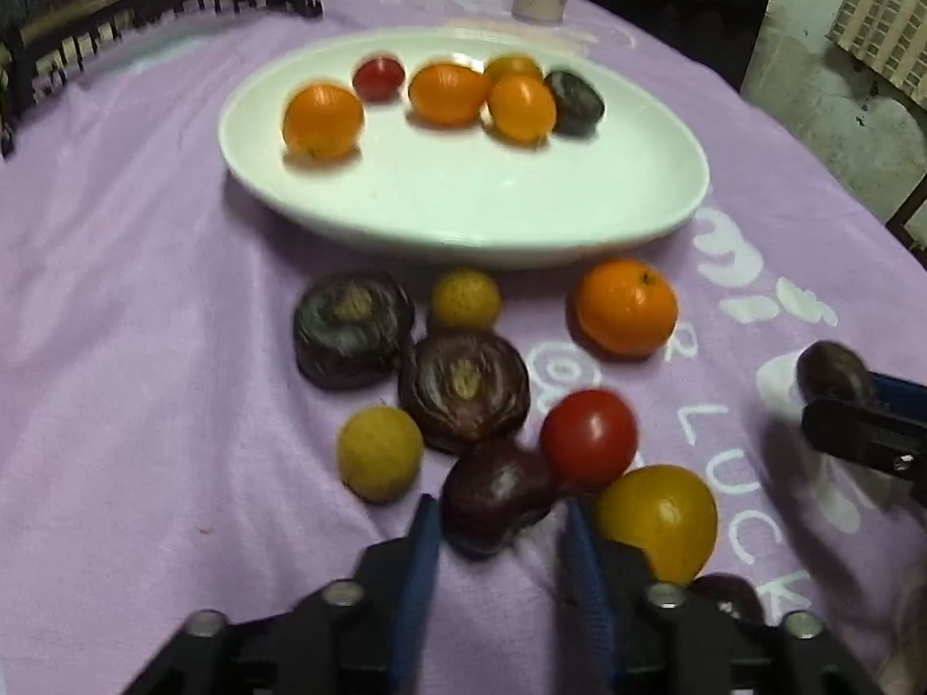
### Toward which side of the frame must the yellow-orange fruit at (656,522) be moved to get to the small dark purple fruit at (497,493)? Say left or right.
left

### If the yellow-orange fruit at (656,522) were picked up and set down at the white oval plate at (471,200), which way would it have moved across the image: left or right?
left

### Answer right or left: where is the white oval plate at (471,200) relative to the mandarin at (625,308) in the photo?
left

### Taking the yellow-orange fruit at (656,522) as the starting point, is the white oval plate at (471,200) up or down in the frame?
up

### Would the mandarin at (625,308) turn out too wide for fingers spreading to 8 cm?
no

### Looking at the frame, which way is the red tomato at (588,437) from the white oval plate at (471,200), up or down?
down

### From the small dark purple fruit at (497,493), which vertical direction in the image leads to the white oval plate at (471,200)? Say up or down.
up

